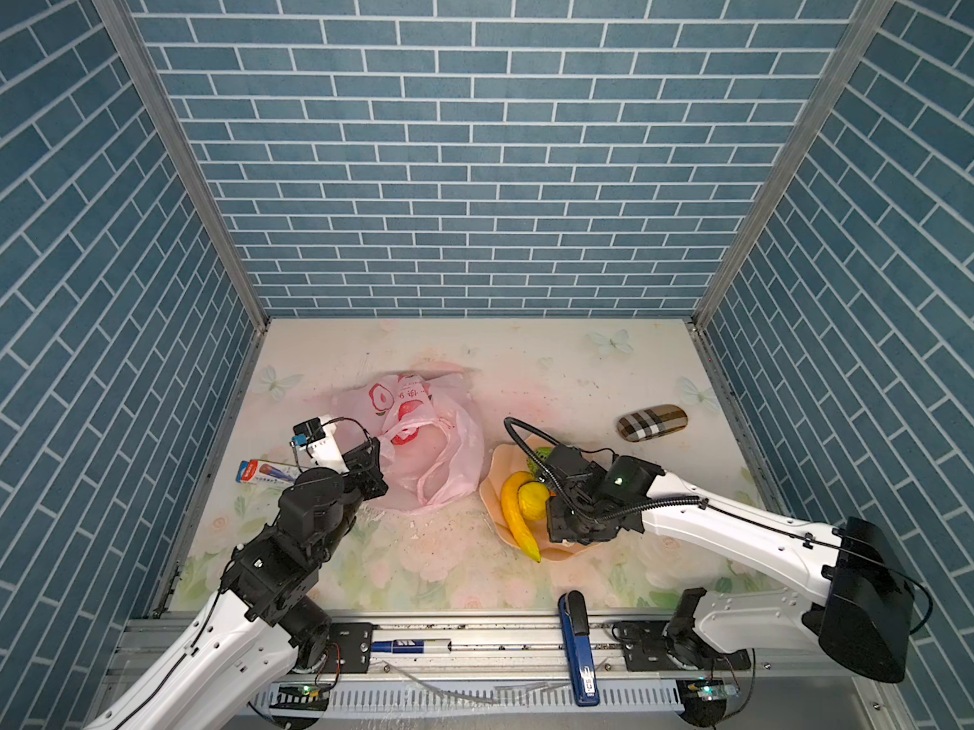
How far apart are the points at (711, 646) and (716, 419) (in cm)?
54.2
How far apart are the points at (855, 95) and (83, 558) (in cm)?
144.4
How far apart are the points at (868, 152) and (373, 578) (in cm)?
110.0
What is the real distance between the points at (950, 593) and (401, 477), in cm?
85.4
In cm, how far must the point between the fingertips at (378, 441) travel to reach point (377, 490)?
10.9
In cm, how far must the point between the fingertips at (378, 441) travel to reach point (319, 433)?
12.6
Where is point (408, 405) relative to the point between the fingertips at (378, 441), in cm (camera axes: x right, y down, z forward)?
3.1, -4.4, 14.9
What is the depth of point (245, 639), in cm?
49.6
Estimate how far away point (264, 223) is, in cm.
104.3
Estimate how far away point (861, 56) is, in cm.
77.5
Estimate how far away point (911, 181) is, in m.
0.688
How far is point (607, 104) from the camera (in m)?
0.855
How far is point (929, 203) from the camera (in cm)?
65.7
